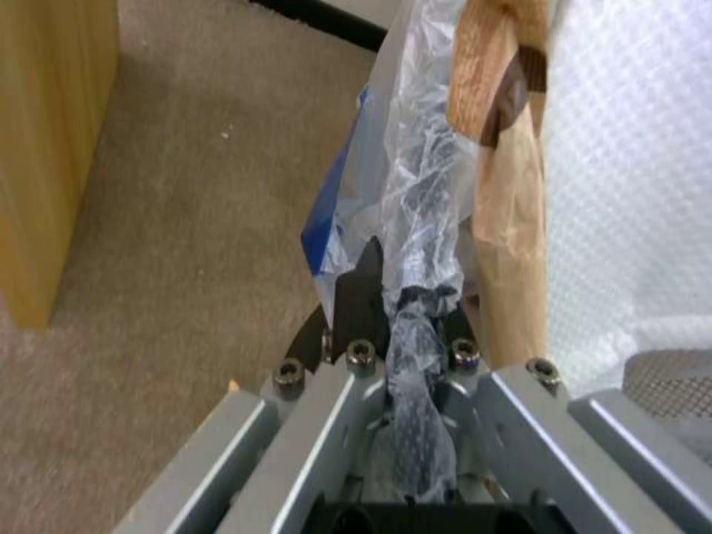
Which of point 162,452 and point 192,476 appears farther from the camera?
point 162,452

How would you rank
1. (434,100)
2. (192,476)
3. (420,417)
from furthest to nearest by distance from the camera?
(434,100)
(420,417)
(192,476)

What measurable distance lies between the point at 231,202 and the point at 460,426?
1.669ft

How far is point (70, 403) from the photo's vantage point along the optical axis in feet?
1.170

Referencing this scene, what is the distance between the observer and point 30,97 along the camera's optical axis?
286mm

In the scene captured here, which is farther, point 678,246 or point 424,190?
point 678,246

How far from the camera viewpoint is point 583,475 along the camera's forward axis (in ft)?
0.212

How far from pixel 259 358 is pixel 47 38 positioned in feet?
1.028

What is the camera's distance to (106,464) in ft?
1.137

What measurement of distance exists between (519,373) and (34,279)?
1.359 ft

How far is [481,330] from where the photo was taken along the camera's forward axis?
4.81 inches

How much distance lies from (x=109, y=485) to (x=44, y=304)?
0.154 meters

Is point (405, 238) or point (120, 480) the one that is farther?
point (120, 480)

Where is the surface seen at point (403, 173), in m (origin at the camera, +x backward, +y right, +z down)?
(-0.119, 0.016, -0.024)

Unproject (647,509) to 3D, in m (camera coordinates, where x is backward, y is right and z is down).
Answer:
(-0.060, 0.049, 0.030)

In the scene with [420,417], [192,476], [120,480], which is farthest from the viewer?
[120,480]

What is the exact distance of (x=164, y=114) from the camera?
57.1 centimetres

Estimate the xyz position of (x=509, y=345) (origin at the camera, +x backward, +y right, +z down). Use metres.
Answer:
(-0.117, 0.051, 0.019)

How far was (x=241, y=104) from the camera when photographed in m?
0.655

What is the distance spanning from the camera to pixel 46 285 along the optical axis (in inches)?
14.35

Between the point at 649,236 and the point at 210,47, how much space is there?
74.4 cm

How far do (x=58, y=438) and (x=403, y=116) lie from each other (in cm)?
40.3

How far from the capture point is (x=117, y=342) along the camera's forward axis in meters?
0.398
